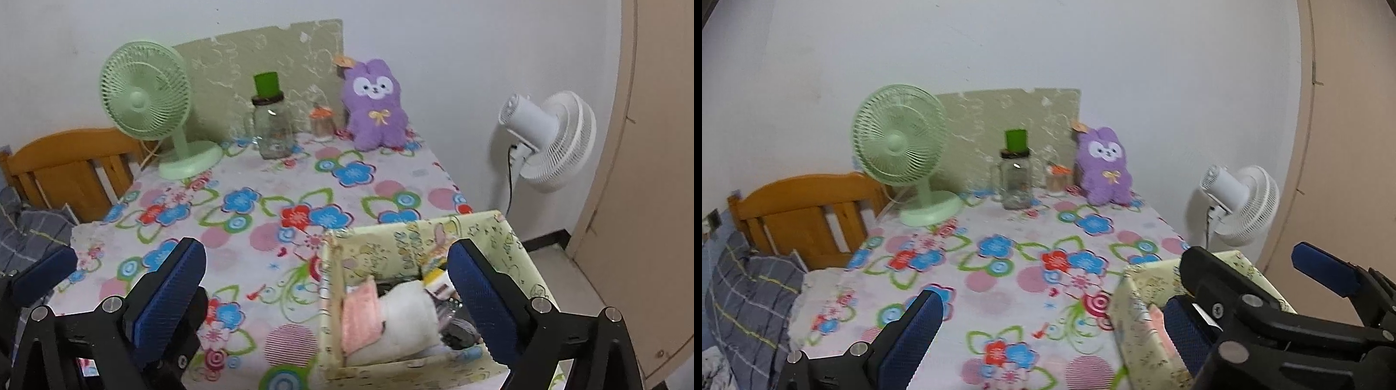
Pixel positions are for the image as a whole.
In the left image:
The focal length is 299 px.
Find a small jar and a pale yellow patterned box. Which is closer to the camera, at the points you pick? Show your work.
Small jar: pixel (323, 121), depth ≈ 68.7 cm
Pale yellow patterned box: pixel (425, 305), depth ≈ 22.0 cm
Depths: 22.0 < 68.7
Answer: pale yellow patterned box
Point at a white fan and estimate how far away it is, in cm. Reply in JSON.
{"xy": [550, 141], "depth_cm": 60.2}
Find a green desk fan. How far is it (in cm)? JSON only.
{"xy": [149, 111], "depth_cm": 50.6}
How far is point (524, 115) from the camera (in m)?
0.61
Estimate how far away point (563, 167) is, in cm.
53.9
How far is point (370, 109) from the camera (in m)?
0.64
